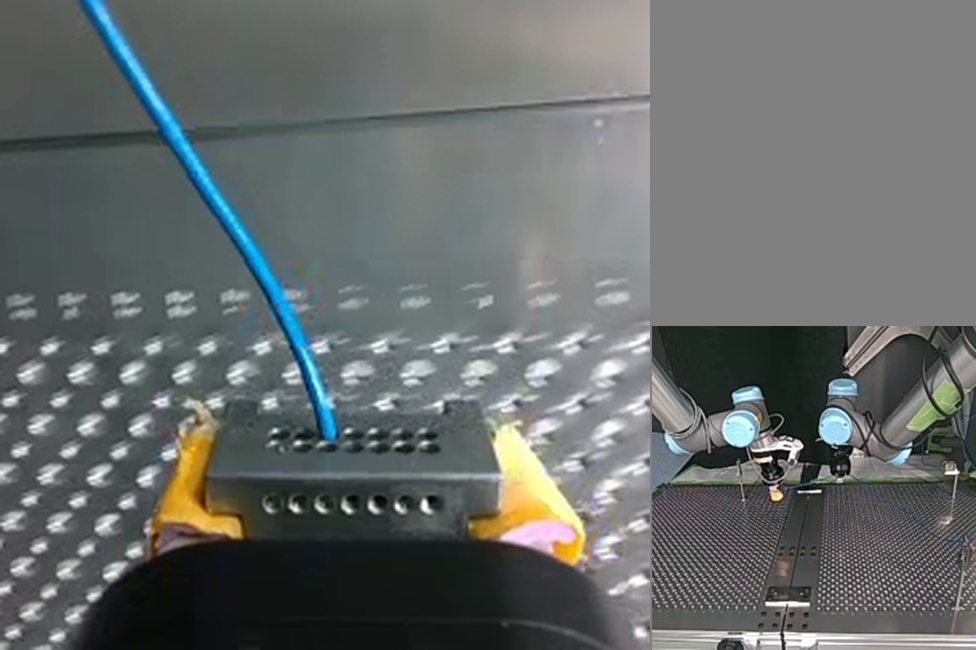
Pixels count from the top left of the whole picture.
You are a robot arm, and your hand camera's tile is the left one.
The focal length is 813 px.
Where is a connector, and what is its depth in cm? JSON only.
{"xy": [353, 456], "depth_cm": 11.8}
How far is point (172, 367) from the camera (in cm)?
28.4
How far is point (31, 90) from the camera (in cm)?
26.6
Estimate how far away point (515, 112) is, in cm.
23.7
